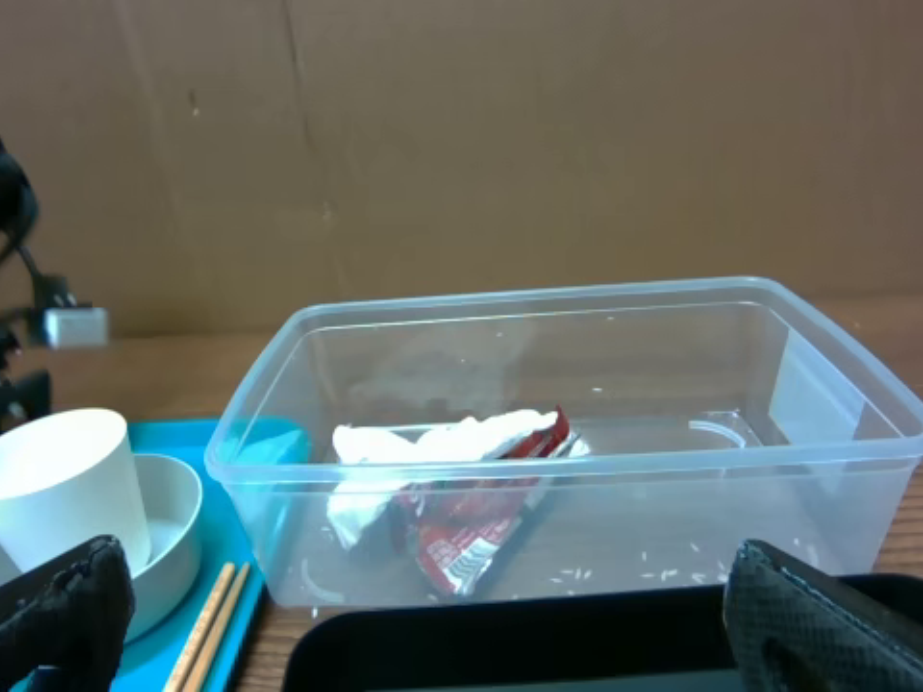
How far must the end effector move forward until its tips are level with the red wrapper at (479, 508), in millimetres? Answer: The red wrapper at (479, 508) is 151 millimetres ahead.
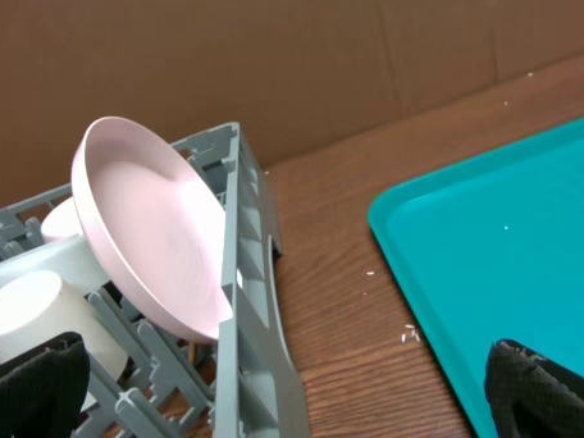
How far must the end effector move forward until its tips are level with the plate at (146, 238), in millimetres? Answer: The plate at (146, 238) is 174 millimetres ahead.
